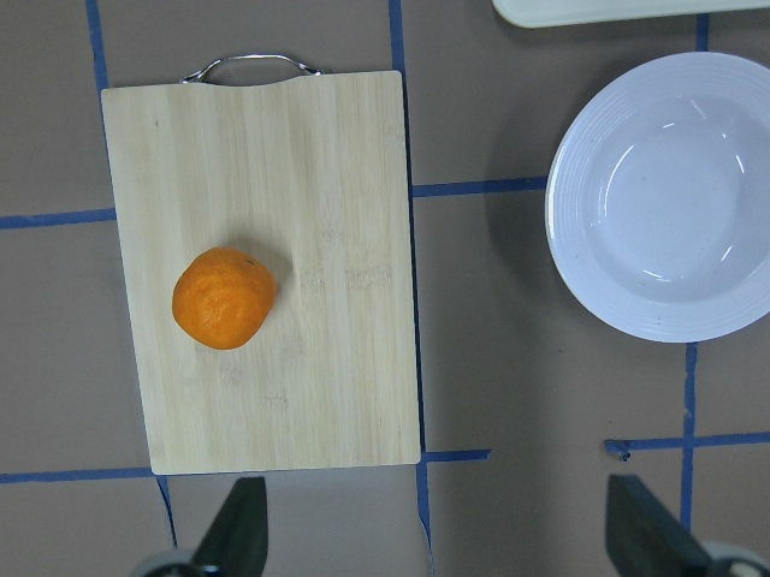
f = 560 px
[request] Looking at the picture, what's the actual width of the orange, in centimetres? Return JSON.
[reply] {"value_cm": 7.1}
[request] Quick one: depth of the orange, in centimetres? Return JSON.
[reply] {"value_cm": 41.0}
